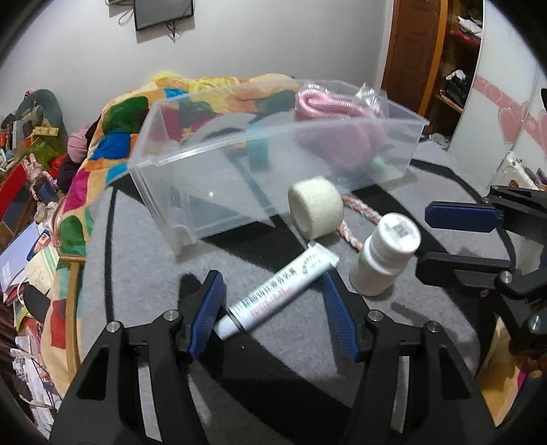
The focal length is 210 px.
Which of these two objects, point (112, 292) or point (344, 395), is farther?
point (112, 292)

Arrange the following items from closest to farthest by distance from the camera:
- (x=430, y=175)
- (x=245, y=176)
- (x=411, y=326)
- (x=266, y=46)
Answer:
(x=411, y=326), (x=245, y=176), (x=430, y=175), (x=266, y=46)

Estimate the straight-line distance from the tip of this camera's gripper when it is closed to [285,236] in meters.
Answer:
0.033

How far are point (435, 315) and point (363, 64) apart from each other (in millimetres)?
2428

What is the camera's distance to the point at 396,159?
17.8 cm

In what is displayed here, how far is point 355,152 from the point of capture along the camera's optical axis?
14.7cm

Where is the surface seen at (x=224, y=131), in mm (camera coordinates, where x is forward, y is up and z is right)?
(240, 112, -62)

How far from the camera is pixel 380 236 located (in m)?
0.091

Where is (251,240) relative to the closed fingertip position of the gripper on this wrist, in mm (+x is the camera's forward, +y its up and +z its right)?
(18, 21, -16)

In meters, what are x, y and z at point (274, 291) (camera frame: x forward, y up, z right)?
(0.107, -0.037, 0.000)

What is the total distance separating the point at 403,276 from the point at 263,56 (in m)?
1.797

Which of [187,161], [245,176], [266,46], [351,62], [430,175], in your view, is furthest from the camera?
[351,62]

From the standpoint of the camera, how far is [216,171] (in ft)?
0.368

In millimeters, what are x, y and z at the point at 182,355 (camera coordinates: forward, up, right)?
(60, -49, -33)

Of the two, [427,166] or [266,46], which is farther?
[266,46]

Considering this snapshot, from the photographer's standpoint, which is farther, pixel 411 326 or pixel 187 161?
pixel 187 161

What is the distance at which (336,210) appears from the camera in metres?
0.123

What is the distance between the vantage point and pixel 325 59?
1.469 m

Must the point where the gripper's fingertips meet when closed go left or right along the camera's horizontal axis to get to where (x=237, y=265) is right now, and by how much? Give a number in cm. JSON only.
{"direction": "left", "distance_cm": 2.4}

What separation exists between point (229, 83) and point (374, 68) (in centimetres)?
202.3

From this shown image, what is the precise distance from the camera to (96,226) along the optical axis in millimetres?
158

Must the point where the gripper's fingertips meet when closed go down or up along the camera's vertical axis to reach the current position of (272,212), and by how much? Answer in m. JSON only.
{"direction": "up", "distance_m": 0.042}

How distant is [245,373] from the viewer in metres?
0.089

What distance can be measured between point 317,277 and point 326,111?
162mm

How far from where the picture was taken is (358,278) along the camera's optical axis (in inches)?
4.49

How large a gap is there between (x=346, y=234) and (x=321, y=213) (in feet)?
0.121
